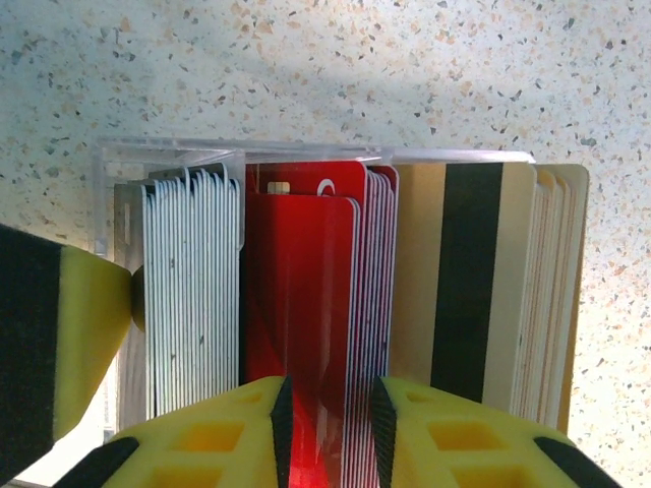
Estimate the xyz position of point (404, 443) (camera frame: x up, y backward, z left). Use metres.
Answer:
(-0.031, -0.062, -0.012)

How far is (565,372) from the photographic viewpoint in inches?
3.26

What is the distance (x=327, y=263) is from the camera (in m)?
0.089

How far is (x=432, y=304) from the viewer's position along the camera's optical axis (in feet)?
0.296

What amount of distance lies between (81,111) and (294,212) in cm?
8.8

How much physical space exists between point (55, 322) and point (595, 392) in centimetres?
21.3

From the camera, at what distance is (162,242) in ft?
0.275

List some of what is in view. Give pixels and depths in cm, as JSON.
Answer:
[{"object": "red card", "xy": [306, 306], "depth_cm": 9.3}, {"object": "credit cards", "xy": [193, 284], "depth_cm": 8.7}]

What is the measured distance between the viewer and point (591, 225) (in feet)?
0.555

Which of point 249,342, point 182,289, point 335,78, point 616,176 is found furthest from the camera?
point 616,176

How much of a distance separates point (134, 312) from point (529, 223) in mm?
92

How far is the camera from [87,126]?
12.9cm

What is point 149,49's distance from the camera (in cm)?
12.9

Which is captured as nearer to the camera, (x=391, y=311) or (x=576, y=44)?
(x=391, y=311)

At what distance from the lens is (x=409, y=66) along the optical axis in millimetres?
145

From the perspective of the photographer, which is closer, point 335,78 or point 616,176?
point 335,78

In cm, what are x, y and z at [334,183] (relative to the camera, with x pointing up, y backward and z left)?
(1.4, -8.9, -0.2)

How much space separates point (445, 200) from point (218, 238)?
1.99 inches
